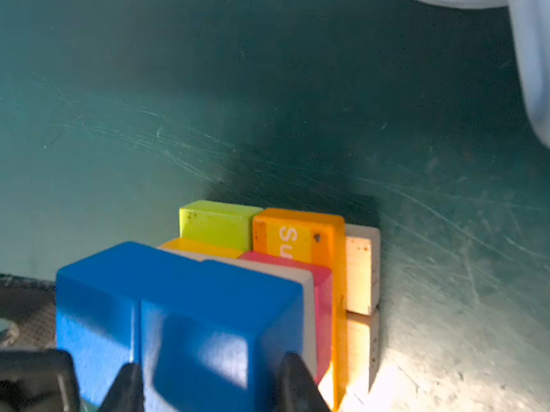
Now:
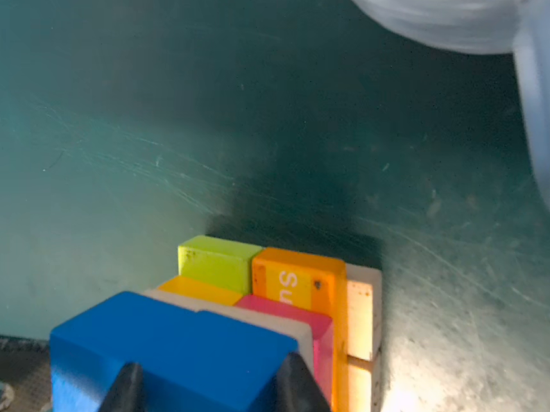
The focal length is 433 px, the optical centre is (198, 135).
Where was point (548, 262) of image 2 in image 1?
[542, 212]
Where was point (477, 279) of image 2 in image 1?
[473, 232]
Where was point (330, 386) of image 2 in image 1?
[330, 340]
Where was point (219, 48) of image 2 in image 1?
[219, 17]
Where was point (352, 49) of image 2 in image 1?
[350, 11]
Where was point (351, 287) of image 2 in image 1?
[350, 243]
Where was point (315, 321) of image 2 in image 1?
[316, 270]
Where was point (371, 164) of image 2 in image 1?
[369, 124]
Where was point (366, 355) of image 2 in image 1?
[365, 310]
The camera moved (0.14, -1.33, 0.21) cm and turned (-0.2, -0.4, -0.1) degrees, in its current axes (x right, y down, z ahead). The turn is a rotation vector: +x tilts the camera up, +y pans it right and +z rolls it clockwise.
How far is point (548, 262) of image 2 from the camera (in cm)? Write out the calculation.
Same point in image 1: (542, 212)
Lens distortion: small, but non-square pixels can throw off triangulation
Estimated depth: about 12.4 cm
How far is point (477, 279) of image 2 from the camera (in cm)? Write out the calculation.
Same point in image 1: (473, 232)
Lens distortion: small, but non-square pixels can throw off triangulation
Estimated depth: about 13.4 cm
